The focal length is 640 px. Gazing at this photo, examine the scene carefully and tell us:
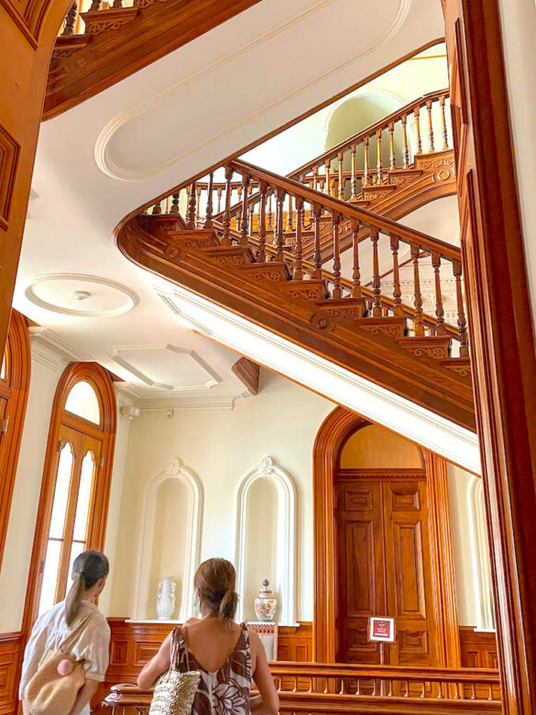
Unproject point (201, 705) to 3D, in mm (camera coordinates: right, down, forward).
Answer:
(-232, 1215, 2359)

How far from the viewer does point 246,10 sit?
3321mm

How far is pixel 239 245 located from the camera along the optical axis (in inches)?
195

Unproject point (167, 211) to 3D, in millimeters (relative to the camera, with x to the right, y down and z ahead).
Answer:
(-867, -1262, 5529)

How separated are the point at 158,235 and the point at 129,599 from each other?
5.51m

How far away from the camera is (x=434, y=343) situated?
430 centimetres

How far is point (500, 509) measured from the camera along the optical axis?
0.91 m

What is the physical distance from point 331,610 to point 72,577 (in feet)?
17.7

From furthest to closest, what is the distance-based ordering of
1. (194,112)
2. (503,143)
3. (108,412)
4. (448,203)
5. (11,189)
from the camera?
(108,412)
(448,203)
(194,112)
(11,189)
(503,143)

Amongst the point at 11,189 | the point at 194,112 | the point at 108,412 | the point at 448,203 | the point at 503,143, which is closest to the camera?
the point at 503,143

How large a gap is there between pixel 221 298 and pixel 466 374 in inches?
74.3

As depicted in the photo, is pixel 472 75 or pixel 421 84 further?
pixel 421 84

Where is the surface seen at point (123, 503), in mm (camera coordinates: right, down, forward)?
(-1974, 1987, 9070)

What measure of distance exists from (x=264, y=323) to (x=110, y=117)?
1.76 meters

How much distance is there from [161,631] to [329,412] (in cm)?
337

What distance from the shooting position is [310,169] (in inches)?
275

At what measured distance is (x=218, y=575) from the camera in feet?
8.40

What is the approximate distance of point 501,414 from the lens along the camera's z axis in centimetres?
86

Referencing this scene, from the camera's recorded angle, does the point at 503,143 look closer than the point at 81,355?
Yes

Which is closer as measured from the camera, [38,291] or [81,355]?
[38,291]

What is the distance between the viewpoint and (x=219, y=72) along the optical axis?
3.71 meters

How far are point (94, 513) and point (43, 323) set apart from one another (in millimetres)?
2806

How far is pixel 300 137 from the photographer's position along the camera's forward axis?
10.3 meters
